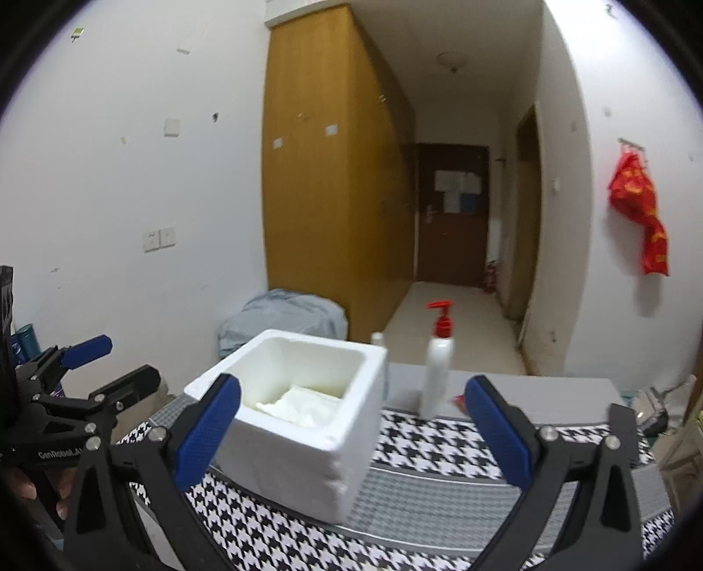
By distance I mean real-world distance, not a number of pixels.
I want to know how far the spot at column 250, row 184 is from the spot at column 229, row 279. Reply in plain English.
A straight line from the spot at column 250, row 184 to the spot at column 229, row 279 would be 1.9 feet long.
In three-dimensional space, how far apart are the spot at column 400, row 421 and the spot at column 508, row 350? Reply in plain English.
The actual distance between the spot at column 400, row 421 and the spot at column 508, row 350 is close to 6.6 feet.
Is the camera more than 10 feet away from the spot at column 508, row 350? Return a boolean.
False
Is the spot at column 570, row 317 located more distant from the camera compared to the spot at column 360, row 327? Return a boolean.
False
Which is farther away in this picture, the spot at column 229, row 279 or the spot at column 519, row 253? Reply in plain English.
Between the spot at column 229, row 279 and the spot at column 519, row 253, the object deeper in the scene is the spot at column 519, row 253.
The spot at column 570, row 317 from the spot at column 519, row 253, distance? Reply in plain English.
Taking depth into account, the spot at column 570, row 317 and the spot at column 519, row 253 are 4.8 feet apart.
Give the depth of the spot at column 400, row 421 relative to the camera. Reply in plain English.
Measured from the camera, the spot at column 400, row 421 is 1.3 feet away.
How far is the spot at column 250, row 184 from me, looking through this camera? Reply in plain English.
From the viewpoint of this photo, the spot at column 250, row 184 is 4.7 feet away.
